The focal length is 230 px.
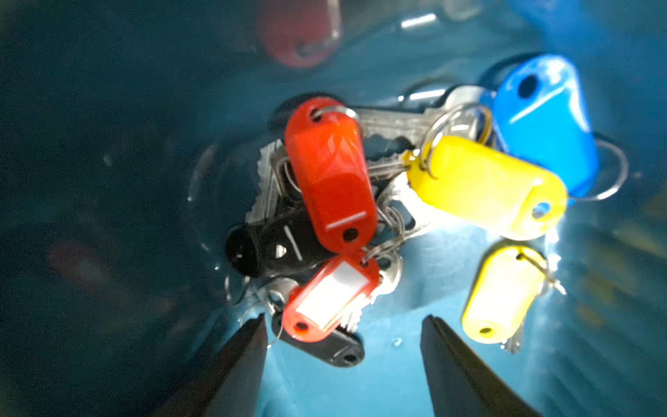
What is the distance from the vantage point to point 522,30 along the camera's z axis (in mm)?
64

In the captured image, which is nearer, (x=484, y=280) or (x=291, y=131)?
(x=291, y=131)

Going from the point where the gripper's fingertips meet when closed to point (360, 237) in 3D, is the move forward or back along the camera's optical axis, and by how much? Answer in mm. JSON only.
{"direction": "back", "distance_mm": 17}

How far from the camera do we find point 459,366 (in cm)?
6.7

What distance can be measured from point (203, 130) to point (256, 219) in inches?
1.31

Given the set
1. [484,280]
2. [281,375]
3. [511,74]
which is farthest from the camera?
[281,375]

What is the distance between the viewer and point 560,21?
62 mm

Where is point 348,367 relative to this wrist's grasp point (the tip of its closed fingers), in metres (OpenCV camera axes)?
(0.005, 0.024, 0.017)

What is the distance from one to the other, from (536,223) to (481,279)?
0.107 feet

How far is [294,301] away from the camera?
89mm

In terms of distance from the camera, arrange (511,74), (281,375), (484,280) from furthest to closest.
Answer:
(281,375), (484,280), (511,74)

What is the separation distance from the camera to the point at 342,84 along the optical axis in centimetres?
7.2

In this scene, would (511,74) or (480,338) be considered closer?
(511,74)

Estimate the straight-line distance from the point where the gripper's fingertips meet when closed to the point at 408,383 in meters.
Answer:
0.059

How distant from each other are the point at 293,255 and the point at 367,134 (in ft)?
0.152

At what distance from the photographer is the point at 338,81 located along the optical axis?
0.071 meters

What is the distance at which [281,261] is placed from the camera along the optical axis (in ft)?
0.278

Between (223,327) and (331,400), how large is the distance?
7.7 cm

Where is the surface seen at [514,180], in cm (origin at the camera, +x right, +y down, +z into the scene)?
(5.1, -0.6, 6.7)

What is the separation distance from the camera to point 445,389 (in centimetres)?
7.7

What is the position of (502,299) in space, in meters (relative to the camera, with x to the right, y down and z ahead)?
(0.067, 0.038, 0.095)

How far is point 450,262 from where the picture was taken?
0.093 m

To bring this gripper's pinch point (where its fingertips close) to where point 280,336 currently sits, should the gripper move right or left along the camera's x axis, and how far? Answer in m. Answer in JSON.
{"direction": "left", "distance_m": 0.027}

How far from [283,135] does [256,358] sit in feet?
0.254

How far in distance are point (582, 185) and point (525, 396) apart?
118 millimetres

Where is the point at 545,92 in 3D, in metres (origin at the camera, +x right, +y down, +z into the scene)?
(0.056, -0.028, 0.063)
